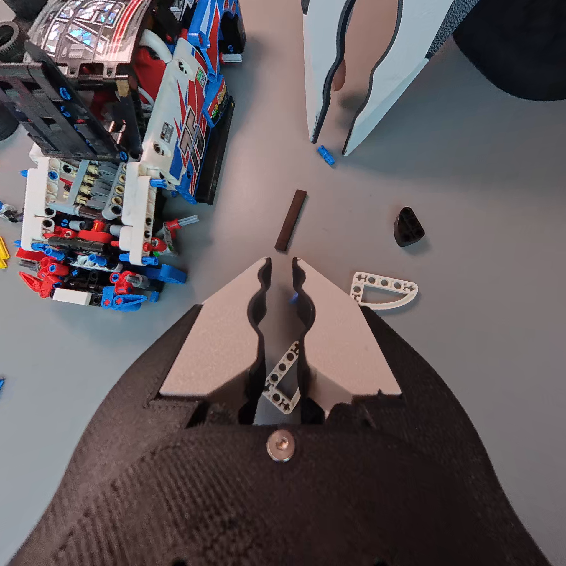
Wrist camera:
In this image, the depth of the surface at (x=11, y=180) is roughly 21.5 cm.
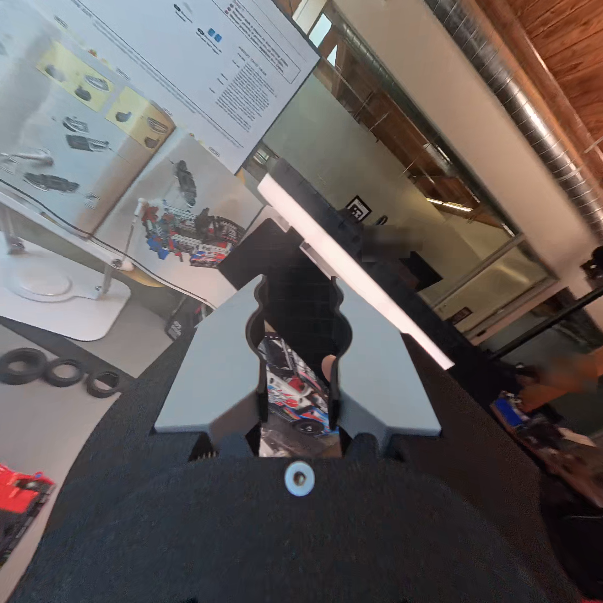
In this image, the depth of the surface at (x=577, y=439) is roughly 229.6 cm.
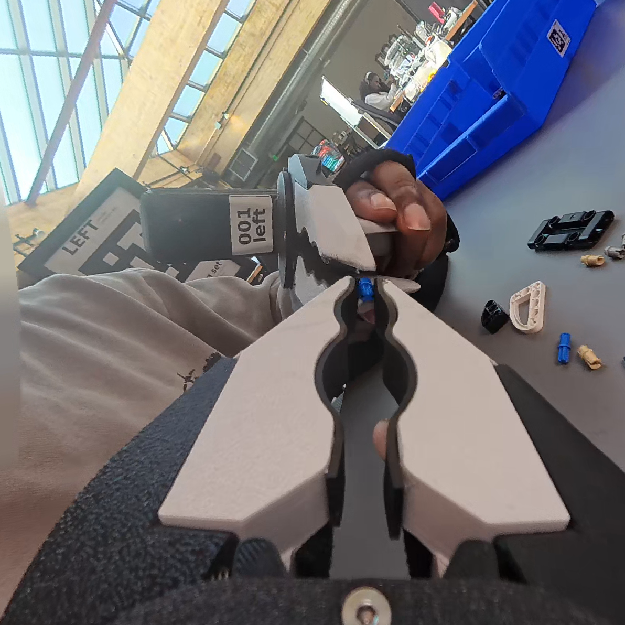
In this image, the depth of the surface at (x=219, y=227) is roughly 28.2 cm.
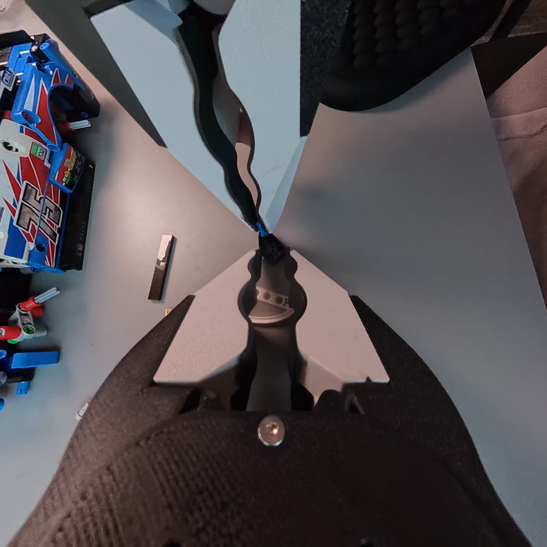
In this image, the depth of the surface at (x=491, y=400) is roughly 12.0 cm.
